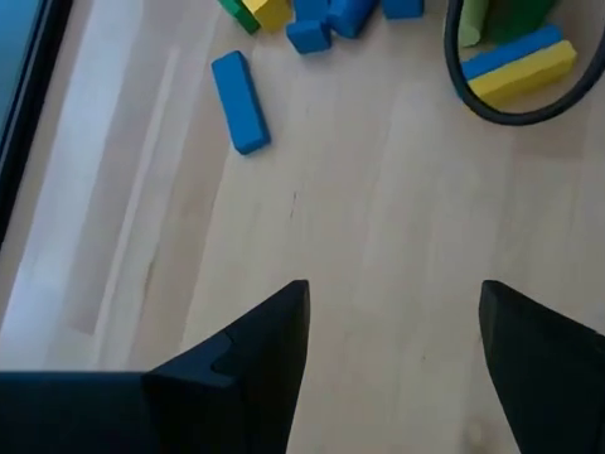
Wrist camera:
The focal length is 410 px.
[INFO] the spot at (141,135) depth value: 0.411 meters.
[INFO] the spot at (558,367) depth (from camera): 0.065 meters.
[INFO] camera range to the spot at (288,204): 0.342 meters.
